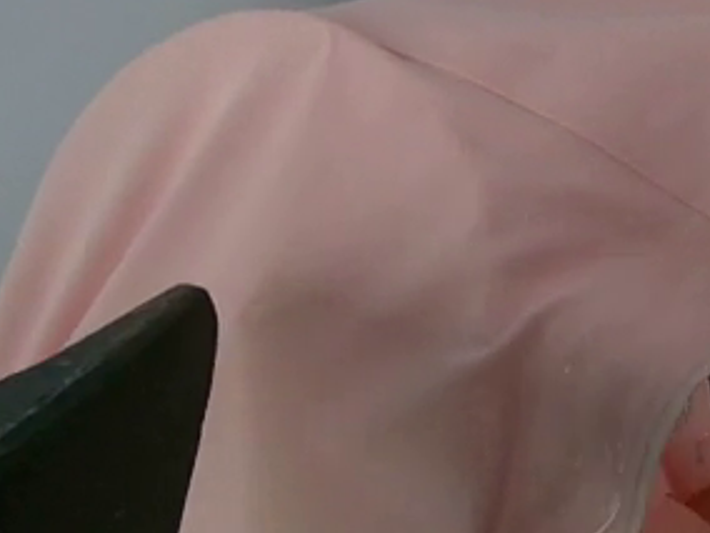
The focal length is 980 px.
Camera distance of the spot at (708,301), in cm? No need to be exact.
14 centimetres
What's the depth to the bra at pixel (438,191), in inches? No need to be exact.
6 inches
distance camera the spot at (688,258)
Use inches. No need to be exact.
6 inches
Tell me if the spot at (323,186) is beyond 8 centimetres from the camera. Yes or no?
Yes
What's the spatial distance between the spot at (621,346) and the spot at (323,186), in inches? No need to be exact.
2 inches
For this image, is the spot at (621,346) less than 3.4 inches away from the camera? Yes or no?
No
